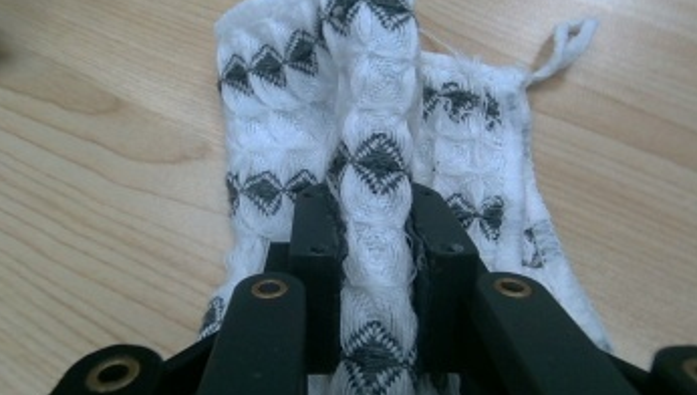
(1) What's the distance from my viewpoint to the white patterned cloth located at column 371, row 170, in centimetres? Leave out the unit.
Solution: 8.1
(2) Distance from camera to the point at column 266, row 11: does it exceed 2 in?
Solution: yes
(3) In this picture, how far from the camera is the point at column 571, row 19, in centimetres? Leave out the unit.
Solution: 14.4
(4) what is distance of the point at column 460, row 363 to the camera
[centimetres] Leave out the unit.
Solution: 7.6
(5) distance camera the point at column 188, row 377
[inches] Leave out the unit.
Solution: 2.5
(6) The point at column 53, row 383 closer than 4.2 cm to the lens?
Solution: no
